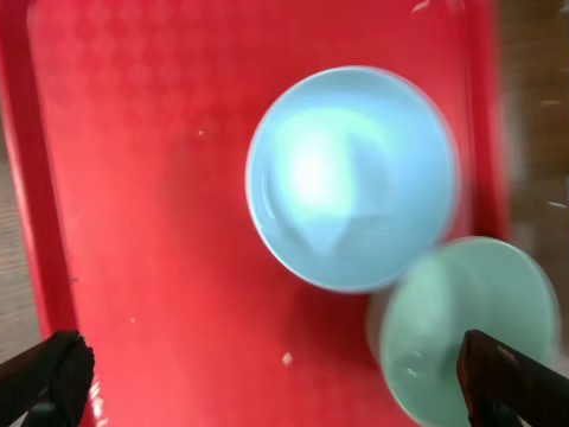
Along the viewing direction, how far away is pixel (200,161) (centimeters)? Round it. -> roughly 23 centimeters
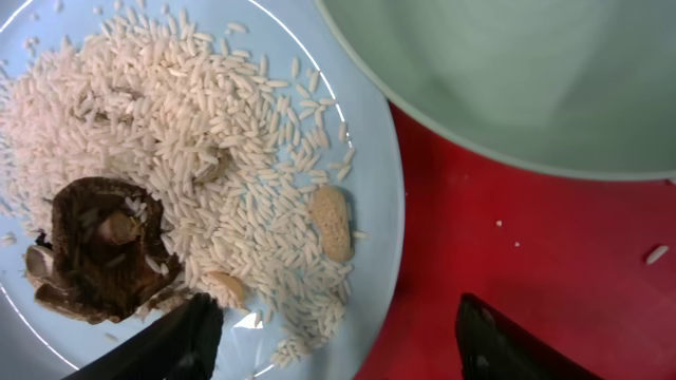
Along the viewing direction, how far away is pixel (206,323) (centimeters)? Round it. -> roughly 9 centimeters
